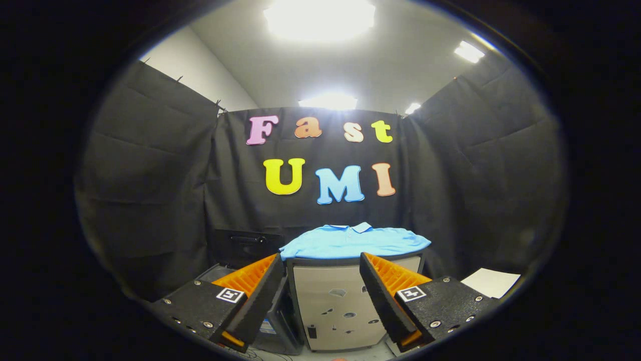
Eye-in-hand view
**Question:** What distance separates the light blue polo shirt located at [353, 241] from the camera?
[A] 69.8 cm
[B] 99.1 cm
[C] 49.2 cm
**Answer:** C

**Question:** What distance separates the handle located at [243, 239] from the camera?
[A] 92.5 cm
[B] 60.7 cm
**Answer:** B

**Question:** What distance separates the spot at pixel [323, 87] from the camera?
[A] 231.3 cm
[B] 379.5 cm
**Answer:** A

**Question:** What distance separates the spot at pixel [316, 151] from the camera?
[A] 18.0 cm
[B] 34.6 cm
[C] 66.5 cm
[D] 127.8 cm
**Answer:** D

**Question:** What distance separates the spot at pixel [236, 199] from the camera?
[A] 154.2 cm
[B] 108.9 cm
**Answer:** B

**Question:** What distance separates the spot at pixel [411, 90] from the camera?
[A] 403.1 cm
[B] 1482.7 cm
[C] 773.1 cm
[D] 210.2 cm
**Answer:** D

